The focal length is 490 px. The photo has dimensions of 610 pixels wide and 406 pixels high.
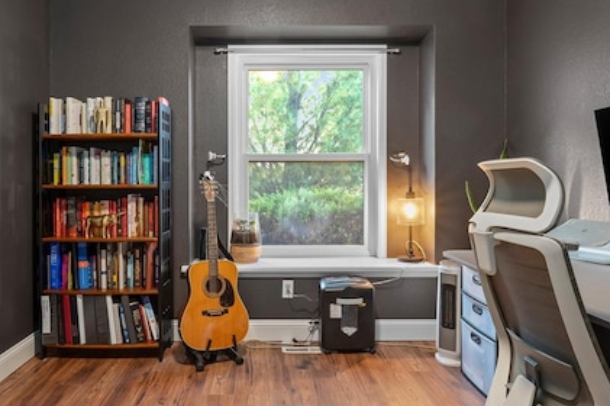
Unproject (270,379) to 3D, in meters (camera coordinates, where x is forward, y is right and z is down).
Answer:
(2.79, -0.20, 0.99)

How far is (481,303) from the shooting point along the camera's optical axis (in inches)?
105

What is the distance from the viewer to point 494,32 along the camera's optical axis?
3461 mm

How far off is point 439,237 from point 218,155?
65.6 inches

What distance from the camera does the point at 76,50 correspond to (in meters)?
3.20

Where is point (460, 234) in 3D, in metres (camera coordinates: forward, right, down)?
(3.49, 1.06, 0.21)

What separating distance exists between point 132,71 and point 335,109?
1507mm

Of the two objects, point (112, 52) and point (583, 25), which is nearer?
point (583, 25)

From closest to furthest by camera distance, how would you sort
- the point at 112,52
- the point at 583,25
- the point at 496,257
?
the point at 496,257
the point at 583,25
the point at 112,52

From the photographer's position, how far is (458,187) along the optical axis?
3.48 m

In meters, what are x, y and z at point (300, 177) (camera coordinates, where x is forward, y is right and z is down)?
(3.74, -0.04, -0.20)

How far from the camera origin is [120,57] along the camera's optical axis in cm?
324

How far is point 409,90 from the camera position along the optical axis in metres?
3.70

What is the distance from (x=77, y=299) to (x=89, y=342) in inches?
11.0

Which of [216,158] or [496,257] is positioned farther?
[216,158]

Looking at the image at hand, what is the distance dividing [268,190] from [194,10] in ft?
4.57

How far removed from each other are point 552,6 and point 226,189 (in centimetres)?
237

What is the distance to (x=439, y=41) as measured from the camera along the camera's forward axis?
3.43m

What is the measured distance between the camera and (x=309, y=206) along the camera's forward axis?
12.3 feet

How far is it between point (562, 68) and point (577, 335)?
213 cm

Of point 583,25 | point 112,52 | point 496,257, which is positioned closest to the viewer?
point 496,257

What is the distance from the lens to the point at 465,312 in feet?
9.57
